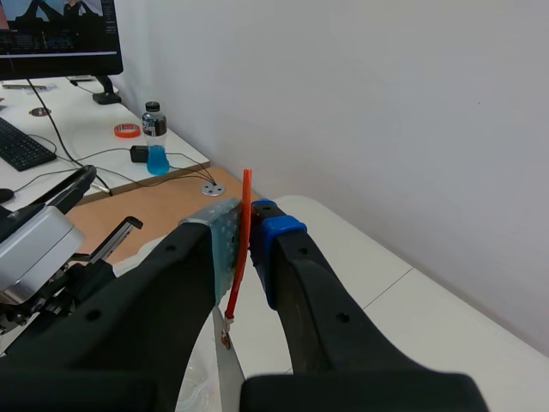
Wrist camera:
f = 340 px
Which has the larger distance to the camera, the monitor at 60,39 or the desk at 78,116? Answer in a sentence. The desk is the farther one.
How far is the point at 108,72 from me, looking through this camera? Tell me briefly. Roughly 1259mm.
Measure the point at 490,351 to the monitor at 60,39, straight line. Tell me briefly. ~1448mm
Measure the desk at 78,116 to the point at 397,250, straight line. Answer in a sentence. I'd say 1297mm.
what's the gap in depth from the point at 397,250 to the point at 33,55
Answer in a sentence. I'd say 368mm.
In this photo, does the point at 436,108 lie less than 800mm from the point the shot was taken from? yes
How far off is the point at 518,152 from the point at 436,108? Tell me briefly. ~146mm
Estimate the distance from the camera to the point at 518,152. Tell me briefly. Looks like 512mm.
